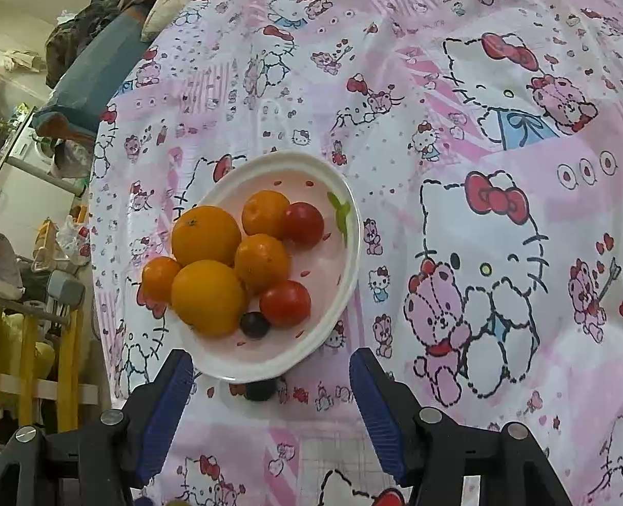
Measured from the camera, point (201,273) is 228 mm away.
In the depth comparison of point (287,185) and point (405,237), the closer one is point (405,237).
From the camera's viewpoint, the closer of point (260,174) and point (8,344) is point (260,174).
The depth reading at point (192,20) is 463 mm.
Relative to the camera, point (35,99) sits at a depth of 1696 mm.
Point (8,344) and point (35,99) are 2114 mm apart.
